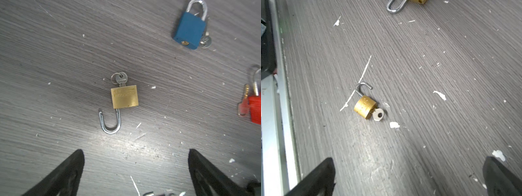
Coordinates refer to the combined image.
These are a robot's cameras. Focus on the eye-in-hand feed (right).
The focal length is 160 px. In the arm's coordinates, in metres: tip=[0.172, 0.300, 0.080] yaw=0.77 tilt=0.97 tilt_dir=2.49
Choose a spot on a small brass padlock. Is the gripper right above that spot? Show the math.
Small brass padlock: at (365, 107)
Going straight down, the gripper lands at: (424, 164)
Offset right in the picture ≈ -0.065 m
Offset up in the picture ≈ 0.056 m
Picture right, in the arm's axes = (cos(yaw), sin(yaw)) = (cos(0.77), sin(0.77)) = (0.718, 0.696)
Picture up, in the arm's axes = (-sin(yaw), cos(yaw)) = (-0.696, 0.718)
Move = offset right × picture right + offset up × picture up = -0.065 × (0.718, 0.696) + 0.056 × (-0.696, 0.718) = (-0.086, -0.005) m
Goal = tip + move = (0.172, 0.300) + (-0.086, -0.005) = (0.086, 0.295) m
Length of the move = √((-0.086)² + (-0.005)²) = 0.086 m
Lined up (within 0.02 m)? 0.086 ≥ 0.02, so no
